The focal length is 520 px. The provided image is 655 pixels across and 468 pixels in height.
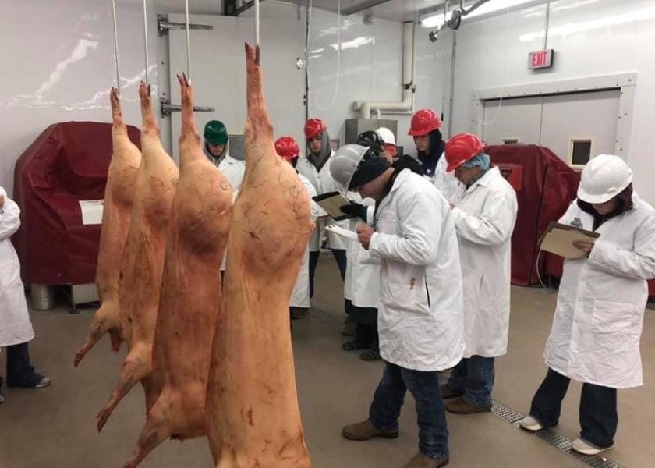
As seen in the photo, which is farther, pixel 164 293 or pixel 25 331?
pixel 25 331

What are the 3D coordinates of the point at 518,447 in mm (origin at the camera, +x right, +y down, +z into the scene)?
(857, 959, 2350)

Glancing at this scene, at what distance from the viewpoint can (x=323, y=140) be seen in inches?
158

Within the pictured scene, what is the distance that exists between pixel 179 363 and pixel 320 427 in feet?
5.61

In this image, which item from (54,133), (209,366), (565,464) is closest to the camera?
(209,366)

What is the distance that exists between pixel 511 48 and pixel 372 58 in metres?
1.56

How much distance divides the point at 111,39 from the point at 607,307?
4.41 meters

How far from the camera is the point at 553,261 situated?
4.96 metres

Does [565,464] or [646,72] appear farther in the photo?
[646,72]

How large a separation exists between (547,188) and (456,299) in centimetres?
333

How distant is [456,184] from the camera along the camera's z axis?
364cm

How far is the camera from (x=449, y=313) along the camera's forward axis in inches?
78.1

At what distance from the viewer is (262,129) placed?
0.79 meters

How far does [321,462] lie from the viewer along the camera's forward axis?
2.24 metres

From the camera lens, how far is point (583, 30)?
5090 mm

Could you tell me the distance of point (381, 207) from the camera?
205 centimetres

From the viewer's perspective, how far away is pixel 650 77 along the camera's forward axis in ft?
15.0

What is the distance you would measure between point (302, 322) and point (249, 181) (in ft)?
10.9

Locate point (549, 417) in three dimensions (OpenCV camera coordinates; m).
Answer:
(1.05, 0.87, 2.47)

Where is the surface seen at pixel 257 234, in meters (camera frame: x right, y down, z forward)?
(-0.10, 0.00, 0.77)

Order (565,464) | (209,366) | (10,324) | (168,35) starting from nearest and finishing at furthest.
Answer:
(209,366), (565,464), (10,324), (168,35)

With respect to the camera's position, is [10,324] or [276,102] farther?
[276,102]

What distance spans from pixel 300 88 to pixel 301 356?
313cm
